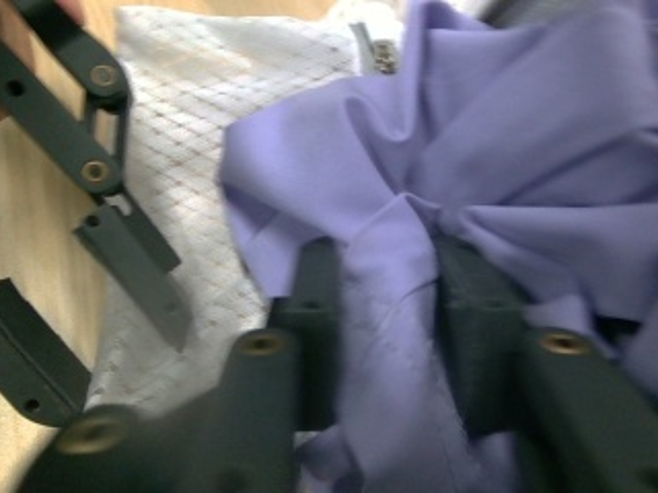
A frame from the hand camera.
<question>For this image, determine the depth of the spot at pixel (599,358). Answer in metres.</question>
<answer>It's roughly 0.064 m from the lens.</answer>
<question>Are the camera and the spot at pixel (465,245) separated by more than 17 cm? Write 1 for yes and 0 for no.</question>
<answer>0</answer>
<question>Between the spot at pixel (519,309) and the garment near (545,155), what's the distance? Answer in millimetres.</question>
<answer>Estimated: 32 mm.</answer>
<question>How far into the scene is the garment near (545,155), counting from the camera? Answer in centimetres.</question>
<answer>It's 8.3 cm away.</answer>
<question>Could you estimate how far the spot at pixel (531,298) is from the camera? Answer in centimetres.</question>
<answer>Roughly 8.4 cm.</answer>
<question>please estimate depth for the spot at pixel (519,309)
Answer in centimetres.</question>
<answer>It's about 7.2 cm away.</answer>
